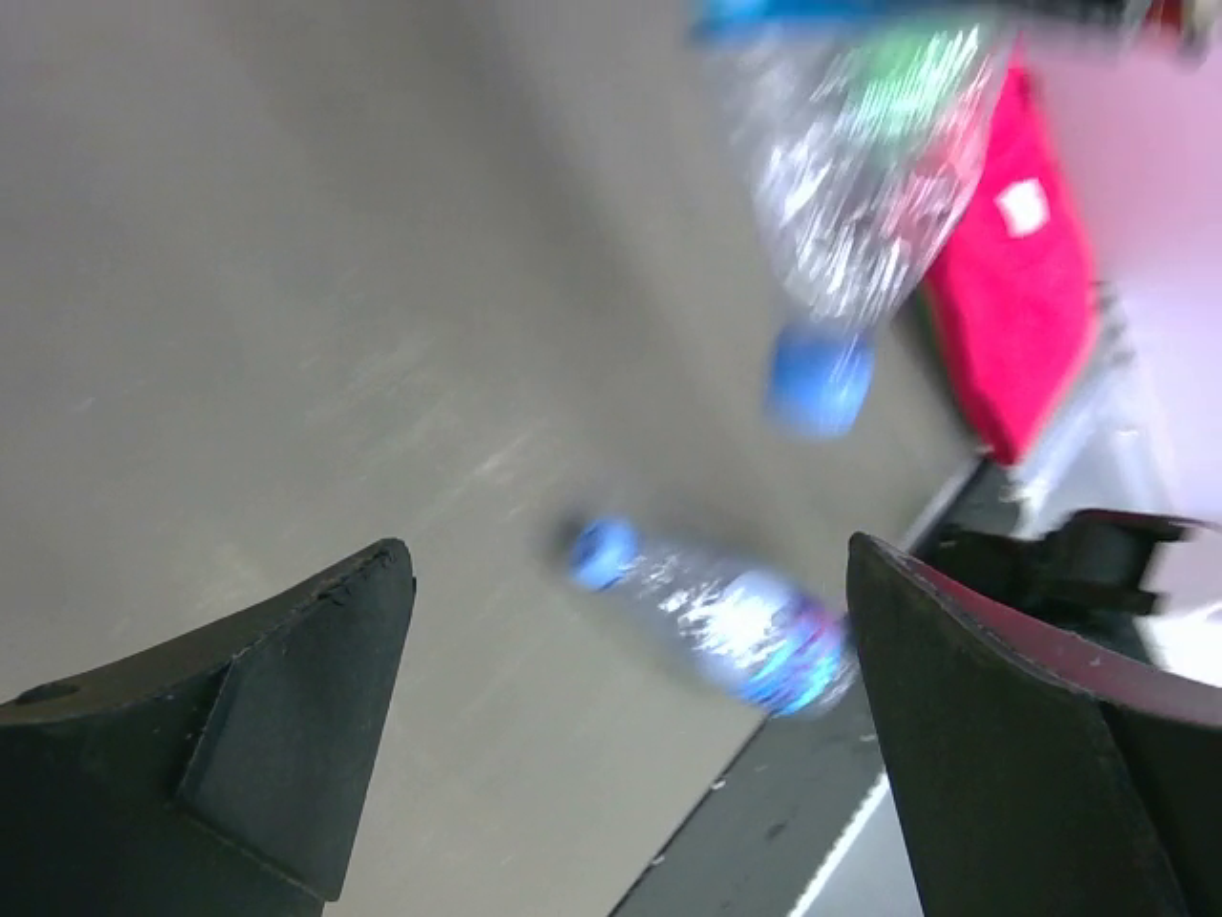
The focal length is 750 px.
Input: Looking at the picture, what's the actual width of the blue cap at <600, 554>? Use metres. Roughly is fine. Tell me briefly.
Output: 0.03 m, roughly.
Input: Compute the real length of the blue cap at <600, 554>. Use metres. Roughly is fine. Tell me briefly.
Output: I'd guess 0.04 m.
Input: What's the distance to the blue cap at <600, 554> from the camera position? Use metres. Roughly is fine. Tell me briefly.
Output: About 0.36 m from the camera.
